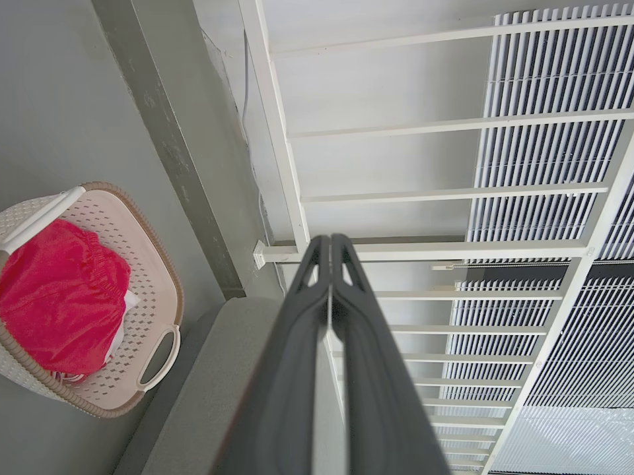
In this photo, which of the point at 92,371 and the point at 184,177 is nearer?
the point at 92,371

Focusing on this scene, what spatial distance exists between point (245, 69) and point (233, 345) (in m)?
0.706

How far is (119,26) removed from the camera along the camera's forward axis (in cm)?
55.6

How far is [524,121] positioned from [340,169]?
1.726ft

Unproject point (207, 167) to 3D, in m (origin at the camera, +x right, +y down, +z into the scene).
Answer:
(-0.266, -0.172, 0.781)

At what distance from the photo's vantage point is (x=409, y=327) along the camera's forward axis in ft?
4.049

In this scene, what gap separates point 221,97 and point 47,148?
1.604 ft

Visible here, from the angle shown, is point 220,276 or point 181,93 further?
point 220,276

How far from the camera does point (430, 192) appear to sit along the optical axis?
854 mm

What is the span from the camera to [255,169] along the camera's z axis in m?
1.087

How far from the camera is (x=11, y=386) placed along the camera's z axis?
1.340ft

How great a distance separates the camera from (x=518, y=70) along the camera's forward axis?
2.197 ft

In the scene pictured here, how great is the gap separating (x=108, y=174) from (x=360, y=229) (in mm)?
791

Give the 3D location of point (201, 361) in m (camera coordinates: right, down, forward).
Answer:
(-0.230, 0.247, 0.649)

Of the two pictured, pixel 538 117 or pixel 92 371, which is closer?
pixel 92 371

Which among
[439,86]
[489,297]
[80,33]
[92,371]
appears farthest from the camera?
[489,297]

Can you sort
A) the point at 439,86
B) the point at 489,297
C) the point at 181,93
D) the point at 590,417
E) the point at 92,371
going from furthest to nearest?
the point at 590,417, the point at 489,297, the point at 439,86, the point at 181,93, the point at 92,371

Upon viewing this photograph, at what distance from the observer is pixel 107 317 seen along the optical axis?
471 millimetres

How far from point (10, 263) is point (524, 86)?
950 mm

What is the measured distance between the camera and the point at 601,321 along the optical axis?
1.084 metres

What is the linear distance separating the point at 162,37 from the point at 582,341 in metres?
1.588

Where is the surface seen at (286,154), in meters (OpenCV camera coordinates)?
(-0.076, -0.213, 0.816)

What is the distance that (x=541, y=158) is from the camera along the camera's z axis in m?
0.774
